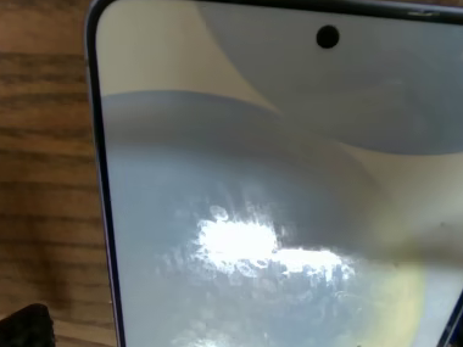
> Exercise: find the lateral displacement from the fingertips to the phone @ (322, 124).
1.5 centimetres to the right
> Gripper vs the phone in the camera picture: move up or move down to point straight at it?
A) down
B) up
B)
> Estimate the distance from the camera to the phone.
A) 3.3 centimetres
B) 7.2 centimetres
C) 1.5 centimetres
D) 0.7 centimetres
B)
